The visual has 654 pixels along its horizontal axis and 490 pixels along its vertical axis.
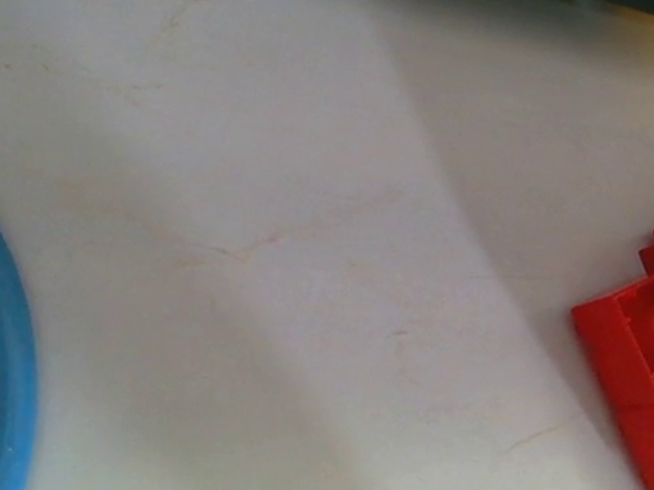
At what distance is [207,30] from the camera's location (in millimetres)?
184

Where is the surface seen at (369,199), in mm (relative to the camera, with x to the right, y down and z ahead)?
(12, -13, 182)

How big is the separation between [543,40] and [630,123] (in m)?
0.04

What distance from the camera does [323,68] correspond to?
0.19 m

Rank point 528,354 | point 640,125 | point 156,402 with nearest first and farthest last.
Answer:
point 156,402 < point 528,354 < point 640,125

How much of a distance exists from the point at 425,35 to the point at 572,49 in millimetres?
54

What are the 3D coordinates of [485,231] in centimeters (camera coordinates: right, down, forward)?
(4.7, -0.4, 18.9)

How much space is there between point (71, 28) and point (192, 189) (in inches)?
2.05

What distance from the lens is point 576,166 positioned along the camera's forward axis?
0.20m

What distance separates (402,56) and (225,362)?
0.11m

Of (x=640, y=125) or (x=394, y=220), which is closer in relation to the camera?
(x=394, y=220)

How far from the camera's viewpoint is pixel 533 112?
205 millimetres

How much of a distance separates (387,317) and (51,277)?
3.32 inches

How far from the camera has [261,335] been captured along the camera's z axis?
16.4 centimetres

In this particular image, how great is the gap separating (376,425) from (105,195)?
0.294 feet

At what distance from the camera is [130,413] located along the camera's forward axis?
151mm

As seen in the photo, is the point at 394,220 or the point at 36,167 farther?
the point at 394,220

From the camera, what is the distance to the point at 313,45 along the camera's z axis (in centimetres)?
19.1

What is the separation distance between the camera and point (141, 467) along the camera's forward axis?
14.8 centimetres

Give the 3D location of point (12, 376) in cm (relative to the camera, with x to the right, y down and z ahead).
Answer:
(-6.9, 2.9, 14.2)

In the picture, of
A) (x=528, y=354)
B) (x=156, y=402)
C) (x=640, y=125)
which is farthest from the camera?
(x=640, y=125)

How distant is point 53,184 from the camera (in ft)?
0.53

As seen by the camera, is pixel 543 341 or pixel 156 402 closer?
pixel 156 402
